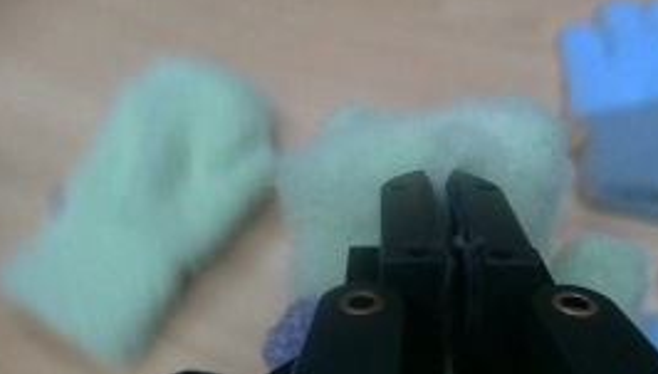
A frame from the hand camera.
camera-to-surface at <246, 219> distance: 0.197 m.
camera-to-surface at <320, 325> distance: 0.063 m.
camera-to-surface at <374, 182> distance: 0.110 m.
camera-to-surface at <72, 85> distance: 0.262 m.
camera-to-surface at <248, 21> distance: 0.277 m.
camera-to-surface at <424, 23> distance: 0.264 m.
